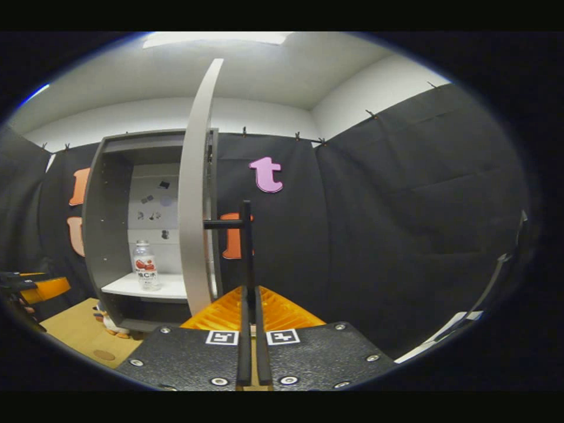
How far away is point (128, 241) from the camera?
0.558 metres

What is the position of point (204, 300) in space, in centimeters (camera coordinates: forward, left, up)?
(9.9, 4.7, -6.4)

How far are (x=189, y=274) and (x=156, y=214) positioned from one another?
73.2 centimetres

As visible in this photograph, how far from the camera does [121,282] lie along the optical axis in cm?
41.0

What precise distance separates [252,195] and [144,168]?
1.846 ft

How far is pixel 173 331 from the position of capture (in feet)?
0.183

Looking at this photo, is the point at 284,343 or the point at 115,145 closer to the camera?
the point at 284,343

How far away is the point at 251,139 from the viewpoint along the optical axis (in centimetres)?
105.7

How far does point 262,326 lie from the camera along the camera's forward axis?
0.078 metres

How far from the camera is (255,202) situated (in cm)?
96.3

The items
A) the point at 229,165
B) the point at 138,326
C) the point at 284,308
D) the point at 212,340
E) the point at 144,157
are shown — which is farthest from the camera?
the point at 229,165

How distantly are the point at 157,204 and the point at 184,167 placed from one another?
730 mm

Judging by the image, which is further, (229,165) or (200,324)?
(229,165)

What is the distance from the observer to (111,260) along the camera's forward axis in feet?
1.307

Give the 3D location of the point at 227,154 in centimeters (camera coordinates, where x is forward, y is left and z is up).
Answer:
(97.8, 29.4, 36.9)

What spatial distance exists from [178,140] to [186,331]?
64.3cm

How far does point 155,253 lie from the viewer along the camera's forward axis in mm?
635

